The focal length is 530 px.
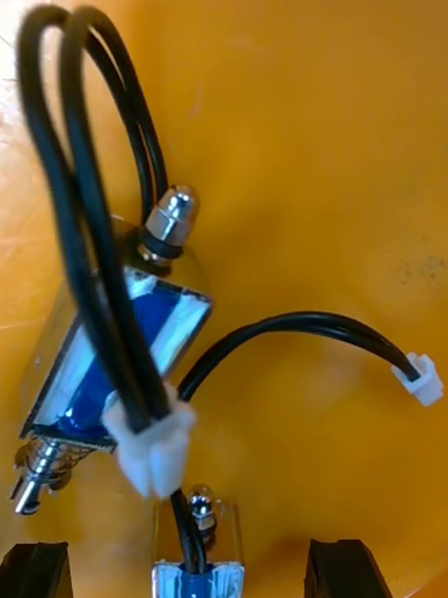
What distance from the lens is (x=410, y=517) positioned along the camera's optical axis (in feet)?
0.35

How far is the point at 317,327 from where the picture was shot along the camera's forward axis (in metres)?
0.08

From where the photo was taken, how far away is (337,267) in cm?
8.1

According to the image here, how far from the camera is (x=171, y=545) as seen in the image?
9.0cm

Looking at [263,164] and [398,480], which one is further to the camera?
[398,480]

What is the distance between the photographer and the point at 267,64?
6.8 cm

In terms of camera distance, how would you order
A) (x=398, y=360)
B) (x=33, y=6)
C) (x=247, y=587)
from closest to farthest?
(x=33, y=6)
(x=398, y=360)
(x=247, y=587)

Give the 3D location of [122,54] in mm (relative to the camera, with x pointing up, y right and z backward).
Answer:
(29, -12, -63)

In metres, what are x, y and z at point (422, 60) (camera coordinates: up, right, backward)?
(0.031, 0.025, -0.070)

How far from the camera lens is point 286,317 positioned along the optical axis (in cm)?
8.2

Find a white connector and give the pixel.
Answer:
(152, 450)

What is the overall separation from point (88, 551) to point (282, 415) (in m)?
0.05

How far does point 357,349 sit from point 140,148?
0.05m

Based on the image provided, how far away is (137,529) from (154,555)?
0.01 m

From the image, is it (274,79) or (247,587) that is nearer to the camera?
(274,79)

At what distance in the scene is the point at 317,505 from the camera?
0.10 m

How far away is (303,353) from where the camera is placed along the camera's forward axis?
8.7 centimetres
